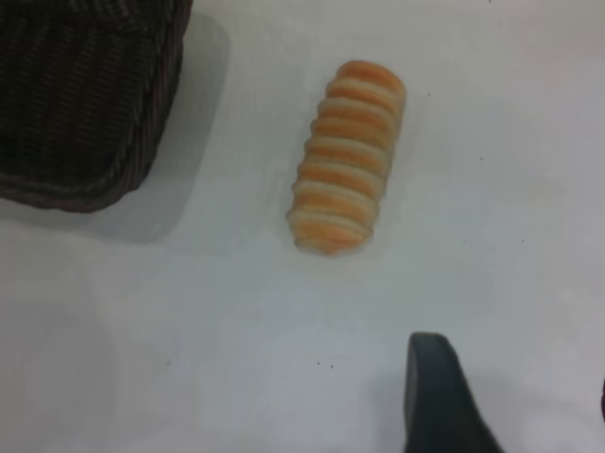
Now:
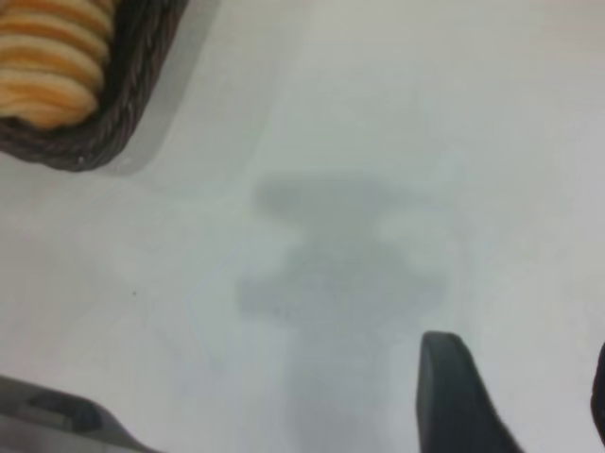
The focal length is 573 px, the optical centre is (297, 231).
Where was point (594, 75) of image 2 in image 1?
[599, 74]
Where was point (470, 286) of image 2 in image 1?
[526, 305]
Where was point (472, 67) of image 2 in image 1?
[470, 89]
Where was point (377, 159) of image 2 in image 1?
[394, 189]
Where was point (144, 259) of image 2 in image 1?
[173, 324]
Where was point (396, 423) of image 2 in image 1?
out of view
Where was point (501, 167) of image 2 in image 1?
[527, 176]
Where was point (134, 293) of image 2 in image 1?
[167, 361]
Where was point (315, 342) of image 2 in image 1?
[363, 391]
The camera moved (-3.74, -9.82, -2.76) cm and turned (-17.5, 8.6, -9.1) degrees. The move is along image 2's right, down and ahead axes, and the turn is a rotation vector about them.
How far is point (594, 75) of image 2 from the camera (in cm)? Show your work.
Match in image 1: (599, 74)
Lens distortion: small
Without the rotation = (599, 74) rotated by (17.5, -8.6, 9.1) degrees = (562, -68)
Disparity in y = -68 - 75 = -143 px
Pixels from centre = -68 - 231 = -299 px
Depth = (focal length * move down - pixels from centre * move ahead) / disparity = (573 * (-9.82) - (-299) * (-2.76)) / (-143) = (-5626.86 - 825.24) / (-143) = -6452.1 / (-143) = 45.1 cm
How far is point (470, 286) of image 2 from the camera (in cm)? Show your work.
Match in image 1: (526, 305)
Lens distortion: small
Without the rotation = (526, 305) rotated by (17.5, -8.6, 9.1) degrees = (431, 157)
Disparity in y = 157 - 286 = -129 px
Pixels from centre = 157 - 231 = -74 px
Depth = (focal length * move down - pixels from centre * move ahead) / disparity = (573 * (-9.82) - (-74) * (-2.76)) / (-129) = (-5626.86 - 204.24) / (-129) = -5831.1 / (-129) = 45.2 cm
